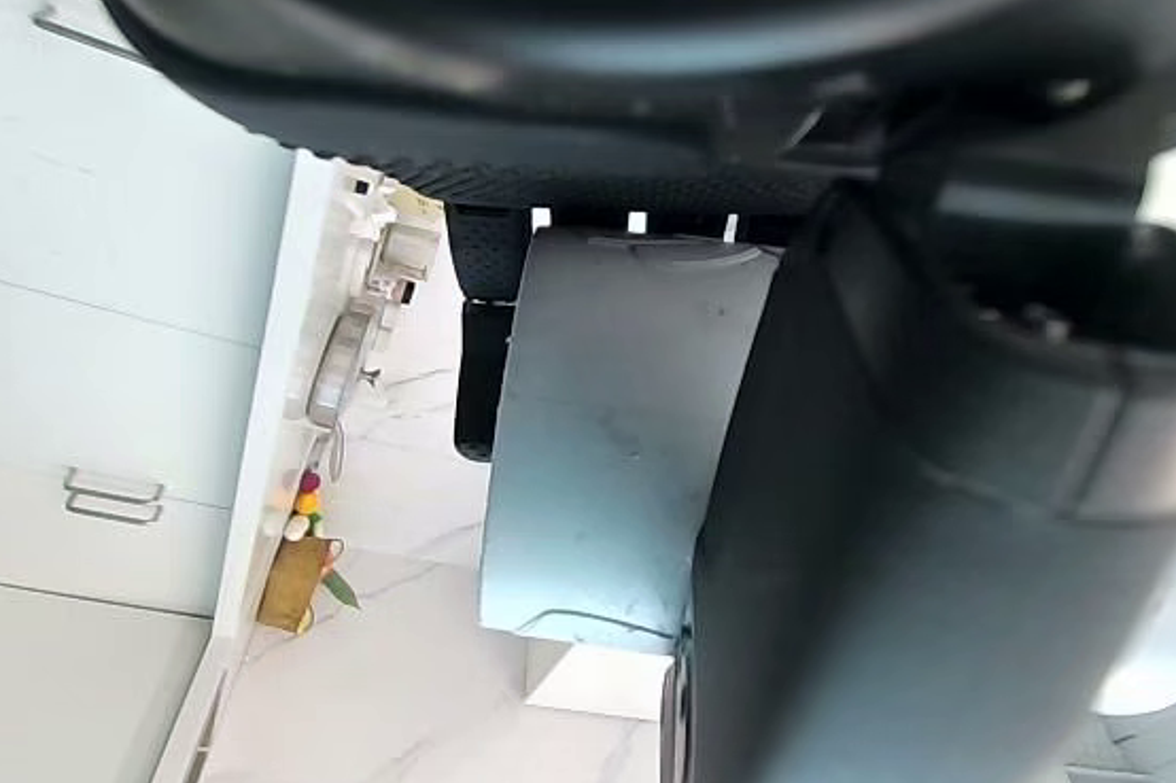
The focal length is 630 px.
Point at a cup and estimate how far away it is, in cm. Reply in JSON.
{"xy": [614, 429], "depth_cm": 9.9}
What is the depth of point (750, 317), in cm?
10.3
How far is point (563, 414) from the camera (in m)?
0.100
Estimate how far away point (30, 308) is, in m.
0.810
